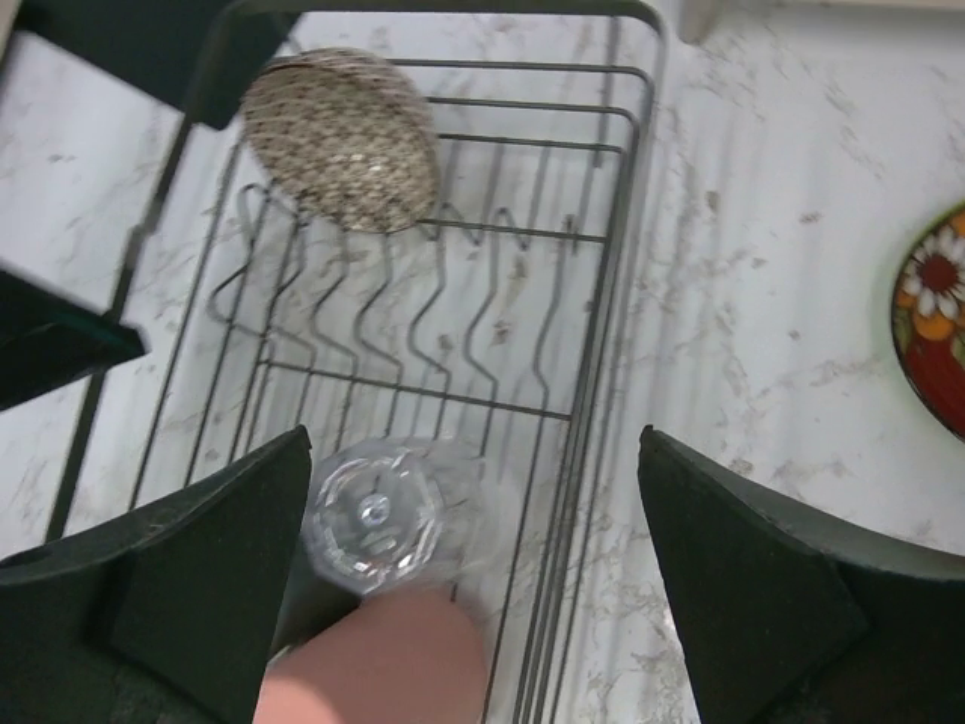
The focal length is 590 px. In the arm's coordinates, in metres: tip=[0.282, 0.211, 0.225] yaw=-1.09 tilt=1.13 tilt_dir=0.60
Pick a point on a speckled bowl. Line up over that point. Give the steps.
Speckled bowl: at (340, 131)
Spot straight below the gripper: (559, 484)
Offset right in the picture ≈ -0.102 m
Offset up in the picture ≈ 0.185 m
Picture right, in the arm's axes = (cos(yaw), sin(yaw)) = (cos(-1.09), sin(-1.09)) = (0.462, -0.887)
Picture up, in the arm's axes = (-sin(yaw), cos(yaw)) = (0.887, 0.462)
Move = offset right × picture right + offset up × picture up = -0.102 × (0.462, -0.887) + 0.185 × (0.887, 0.462) = (0.117, 0.176) m
Target = tip + move = (0.282, 0.211) + (0.117, 0.176) = (0.399, 0.387) m
Length of the move = √(0.117² + 0.176²) = 0.211 m
Already lined up (within 0.02 m)? 0.211 ≥ 0.02, so no
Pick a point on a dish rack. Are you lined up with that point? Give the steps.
Dish rack: at (468, 325)
Spot straight below the gripper: (559, 484)
Offset right in the picture ≈ -0.055 m
Offset up in the picture ≈ 0.102 m
Picture right, in the arm's axes = (cos(yaw), sin(yaw)) = (cos(-1.09), sin(-1.09)) = (0.462, -0.887)
Picture up, in the arm's axes = (-sin(yaw), cos(yaw)) = (0.887, 0.462)
Move = offset right × picture right + offset up × picture up = -0.055 × (0.462, -0.887) + 0.102 × (0.887, 0.462) = (0.065, 0.096) m
Target = tip + move = (0.282, 0.211) + (0.065, 0.096) = (0.347, 0.307) m
Length of the move = √(0.065² + 0.096²) = 0.116 m
Lined up (within 0.02 m)? 0.116 ≥ 0.02, so no
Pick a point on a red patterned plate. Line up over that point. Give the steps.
Red patterned plate: at (929, 287)
Spot straight below the gripper: (559, 484)
Offset right in the picture ≈ 0.203 m
Offset up in the picture ≈ 0.099 m
Picture right, in the arm's axes = (cos(yaw), sin(yaw)) = (cos(-1.09), sin(-1.09)) = (0.462, -0.887)
Picture up, in the arm's axes = (-sin(yaw), cos(yaw)) = (0.887, 0.462)
Move = offset right × picture right + offset up × picture up = 0.203 × (0.462, -0.887) + 0.099 × (0.887, 0.462) = (0.182, -0.134) m
Target = tip + move = (0.282, 0.211) + (0.182, -0.134) = (0.464, 0.077) m
Length of the move = √(0.182² + (-0.134)²) = 0.226 m
Already lined up (within 0.02 m)? 0.226 ≥ 0.02, so no
